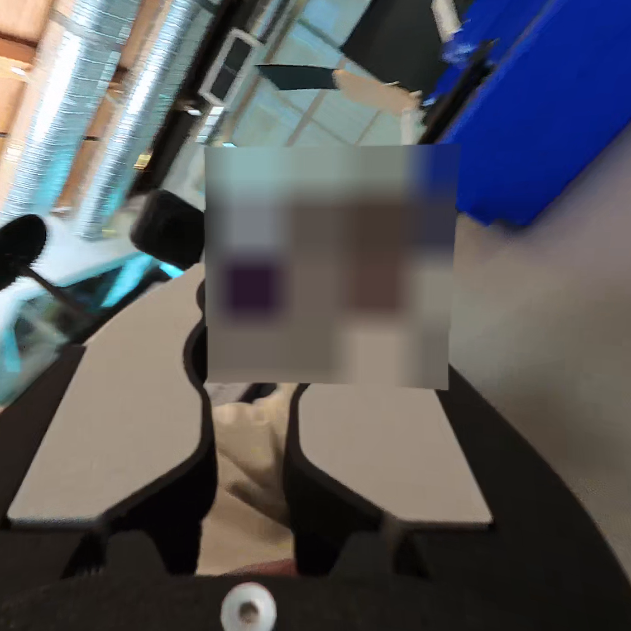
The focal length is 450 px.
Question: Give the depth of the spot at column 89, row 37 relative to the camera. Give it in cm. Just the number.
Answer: 249.4

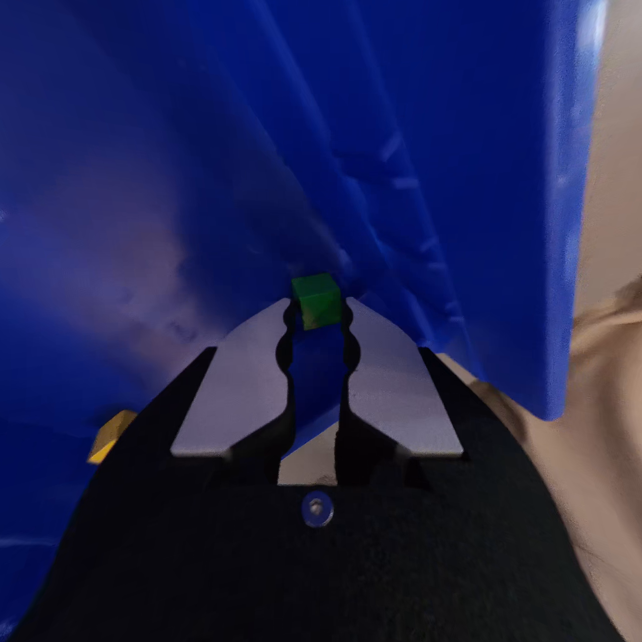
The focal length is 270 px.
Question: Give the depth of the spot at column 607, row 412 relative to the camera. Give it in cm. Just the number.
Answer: 33.7

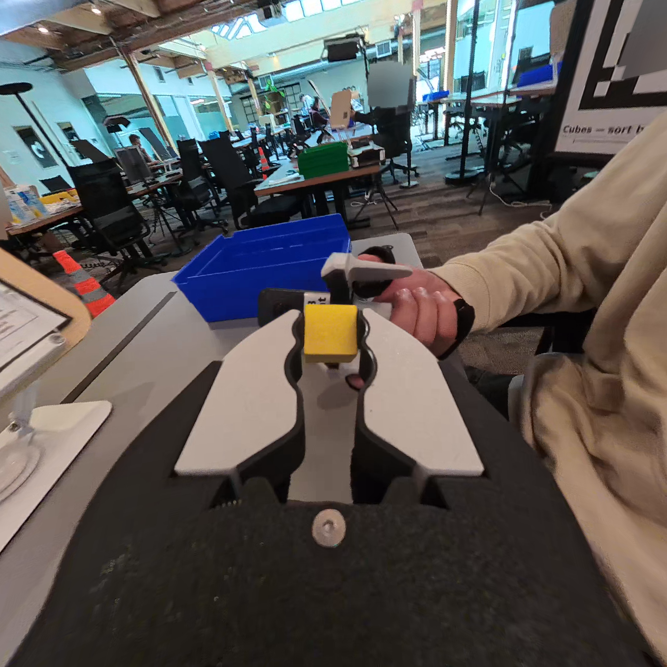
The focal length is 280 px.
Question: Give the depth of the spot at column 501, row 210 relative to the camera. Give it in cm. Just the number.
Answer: 251.2

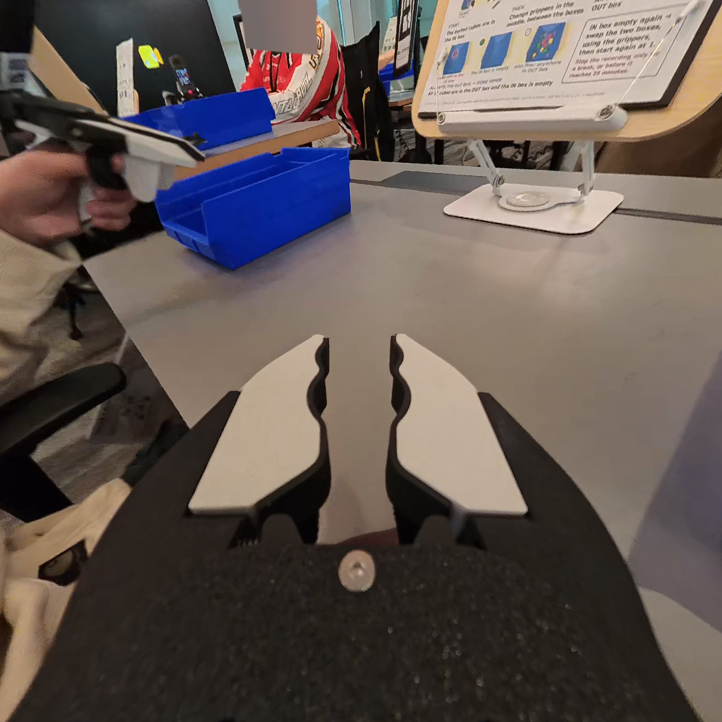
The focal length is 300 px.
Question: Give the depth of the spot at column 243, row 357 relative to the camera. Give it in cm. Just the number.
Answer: 31.7

